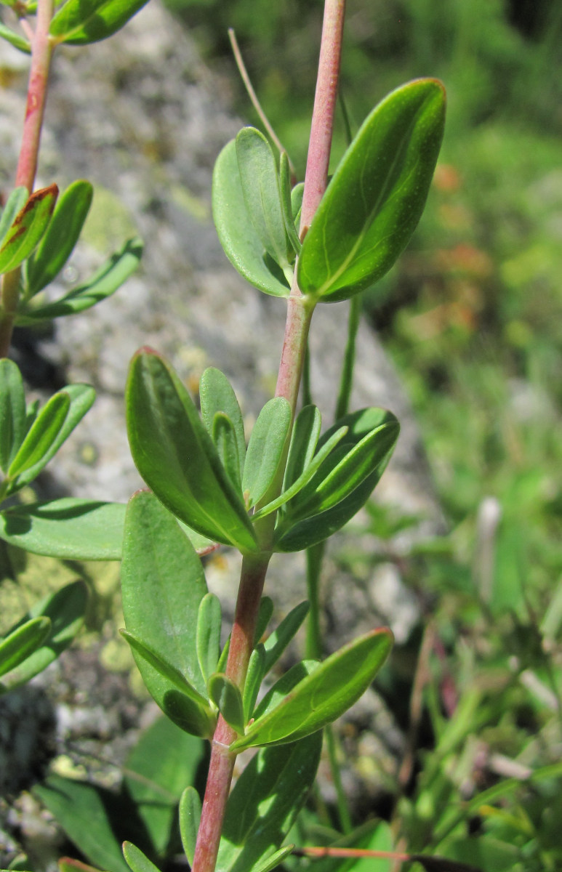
Query: Which has the larger distance to the camera, the spot at (x=182, y=407) or the spot at (x=110, y=737)?
Result: spot at (x=110, y=737)
Query: Q: distance between the narrow green leaflet located at (x=163, y=605) and the oblong leaf located at (x=374, y=193)? Measure in centimetres. Just the number.
Result: 4
Query: Estimate the camera's range to the narrow green leaflet located at (x=163, y=605). Measure in centimetres. Just the number.
Result: 10
Query: Find the depth of the oblong leaf located at (x=374, y=193). Measure in centimetres. Just the number.
Result: 9
